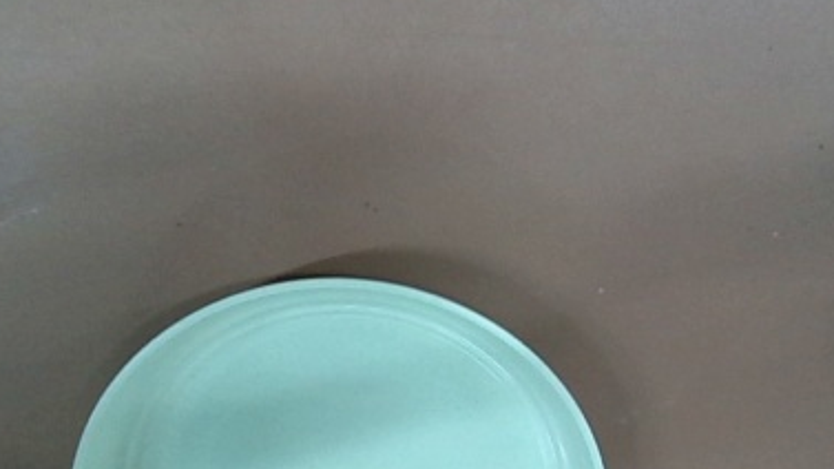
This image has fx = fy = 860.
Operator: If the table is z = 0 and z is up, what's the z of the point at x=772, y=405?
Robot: 0.0 cm
